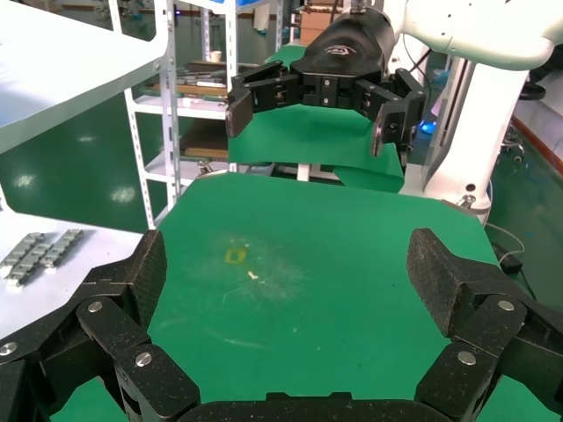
Of the spot at pixel [105, 300] and the spot at pixel [524, 396], the lower depth value goes to the spot at pixel [105, 300].
From where the picture was taken, the spot at pixel [58, 394] is about 9.7 cm away.
The range from the camera to the spot at pixel [54, 321] is 9.7 cm.
Looking through the camera, the spot at pixel [10, 368] is about 8.2 cm away.
Measured point to point, the spot at pixel [10, 368] and the spot at pixel [52, 331] are 1.3 cm apart.
